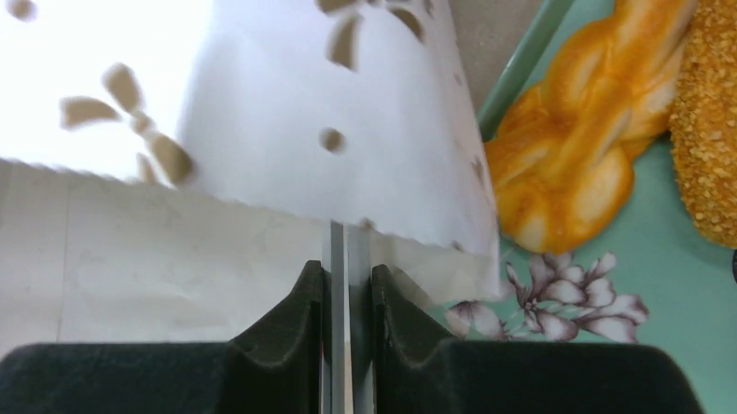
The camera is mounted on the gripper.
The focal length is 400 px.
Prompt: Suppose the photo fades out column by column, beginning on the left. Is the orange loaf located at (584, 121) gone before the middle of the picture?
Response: no

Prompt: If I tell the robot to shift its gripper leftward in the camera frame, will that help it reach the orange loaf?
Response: no

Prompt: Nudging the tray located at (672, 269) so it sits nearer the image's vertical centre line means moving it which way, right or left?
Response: left

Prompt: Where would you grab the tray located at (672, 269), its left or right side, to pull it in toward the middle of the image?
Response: left

